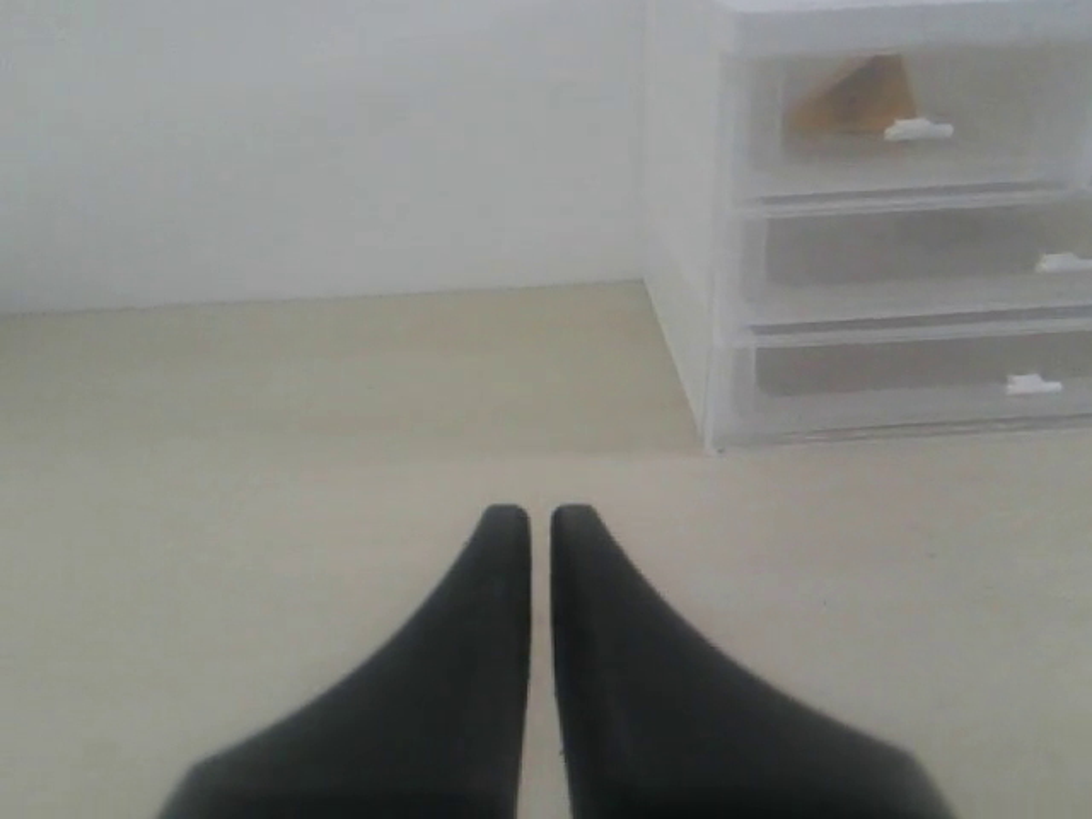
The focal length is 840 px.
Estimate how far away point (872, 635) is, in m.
0.361
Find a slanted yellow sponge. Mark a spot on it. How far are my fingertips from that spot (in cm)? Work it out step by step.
Where the fingertips would meet: at (554, 595), depth ~ 12.0 cm
Slanted yellow sponge: at (848, 94), depth ~ 39.3 cm
Ahead = object depth - fingertip depth = 39.3 - 12.0 = 27.3 cm
Right of the fingertips ~ 14.0 cm
Down from the fingertips ~ -16.0 cm
Distance = sqrt(ahead**2 + right**2 + down**2) = sqrt(27.3**2 + 14.0**2 + (-16.0)**2) = 34.6 cm
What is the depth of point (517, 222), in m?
0.654
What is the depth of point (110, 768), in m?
0.323
